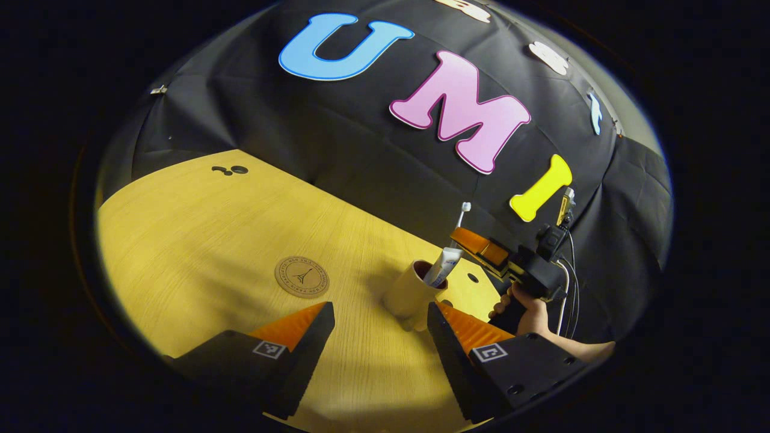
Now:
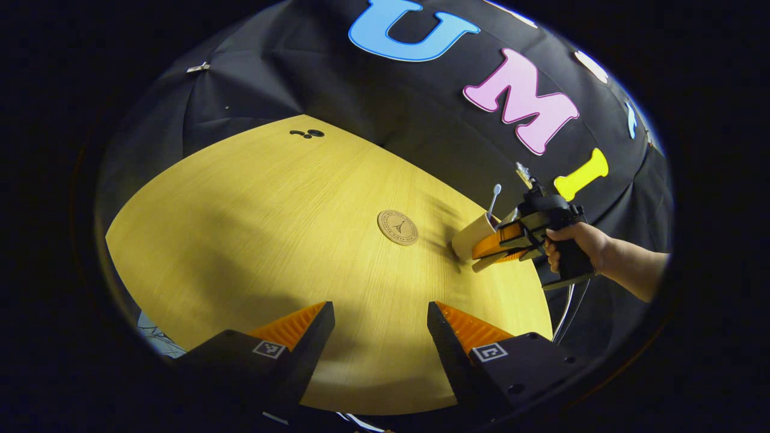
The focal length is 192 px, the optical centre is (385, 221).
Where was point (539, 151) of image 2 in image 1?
[487, 169]
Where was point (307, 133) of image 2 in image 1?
[229, 170]
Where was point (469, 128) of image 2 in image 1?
[401, 152]
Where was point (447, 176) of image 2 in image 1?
[384, 210]
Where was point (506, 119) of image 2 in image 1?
[443, 135]
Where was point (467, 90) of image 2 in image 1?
[394, 106]
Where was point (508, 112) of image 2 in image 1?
[444, 127]
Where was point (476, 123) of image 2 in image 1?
[408, 145]
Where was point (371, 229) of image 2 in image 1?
[264, 280]
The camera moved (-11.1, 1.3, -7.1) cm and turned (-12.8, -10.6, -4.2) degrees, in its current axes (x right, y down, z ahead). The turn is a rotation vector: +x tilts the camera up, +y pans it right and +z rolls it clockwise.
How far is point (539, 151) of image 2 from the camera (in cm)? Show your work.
Match in image 1: (487, 169)
Lens distortion: too large to triangulate
Estimated depth ≈ 46.1 cm
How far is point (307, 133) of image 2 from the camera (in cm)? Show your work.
Match in image 1: (229, 170)
Lens distortion: too large to triangulate
Estimated depth ≈ 47.6 cm
